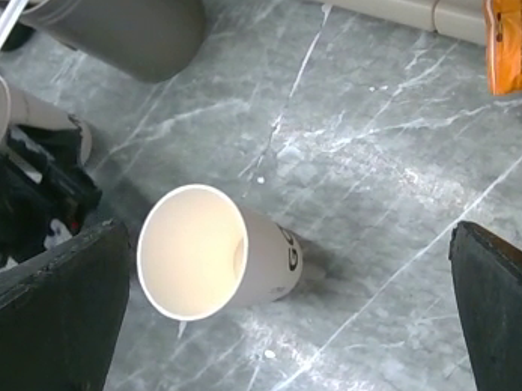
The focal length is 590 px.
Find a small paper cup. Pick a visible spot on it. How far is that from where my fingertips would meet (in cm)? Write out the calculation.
Where the fingertips would meet: pixel (290, 232), depth ≈ 14.9 cm
Small paper cup: pixel (212, 256), depth ≈ 42.2 cm
Forward = object depth - fingertip depth = 42.2 - 14.9 = 27.3 cm
Right of the fingertips ≈ -6.5 cm
Down from the fingertips ≈ 5.1 cm
Total distance = sqrt(forward^2 + right^2 + down^2) = sqrt(27.3^2 + (-6.5)^2 + 5.1^2) = 28.5 cm
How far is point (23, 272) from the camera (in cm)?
10.5
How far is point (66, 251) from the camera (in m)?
0.117
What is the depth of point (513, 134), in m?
0.426
